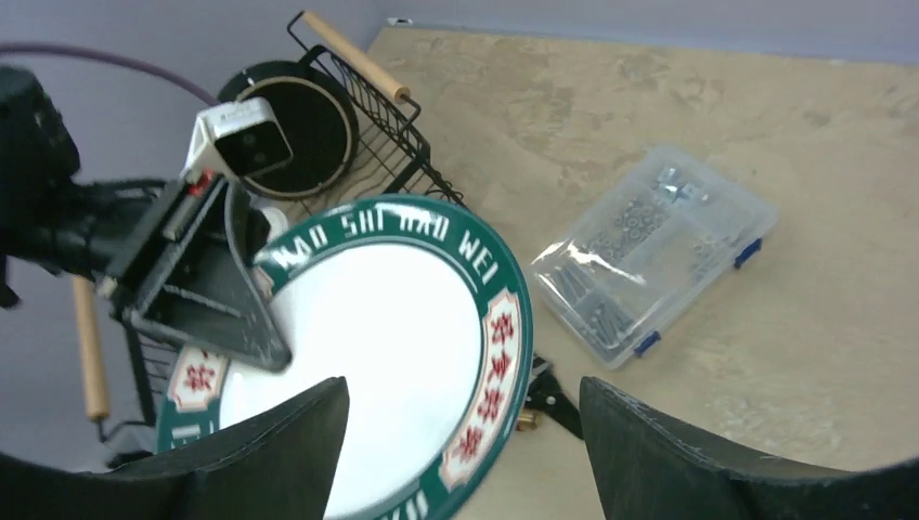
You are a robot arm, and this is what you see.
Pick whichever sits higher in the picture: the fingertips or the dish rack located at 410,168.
the dish rack located at 410,168
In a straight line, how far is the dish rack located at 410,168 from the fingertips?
35.0 cm
